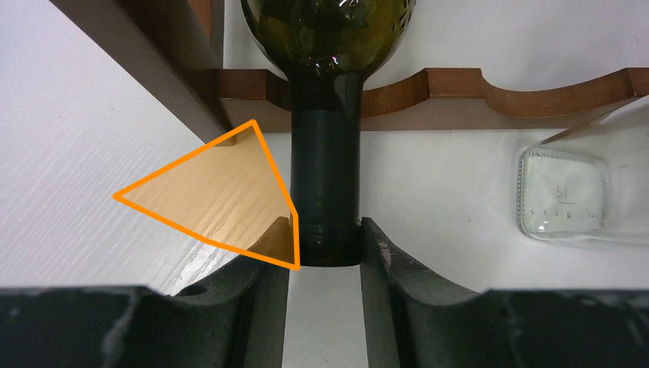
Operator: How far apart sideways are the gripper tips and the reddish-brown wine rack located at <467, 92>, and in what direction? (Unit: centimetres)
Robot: For the fingers to line up with the reddish-brown wine rack located at <467, 92>, the hand should shift 6.3 centimetres to the right.
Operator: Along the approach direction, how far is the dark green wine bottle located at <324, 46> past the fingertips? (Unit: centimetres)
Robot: Measured along the approach axis, the fingertips are short of the dark green wine bottle located at <324, 46> by 3.4 centimetres.
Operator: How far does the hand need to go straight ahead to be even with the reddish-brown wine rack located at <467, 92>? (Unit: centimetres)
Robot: Ignoring sideways offset, the reddish-brown wine rack located at <467, 92> is ahead of the fingertips along the approach axis by 4.3 centimetres.
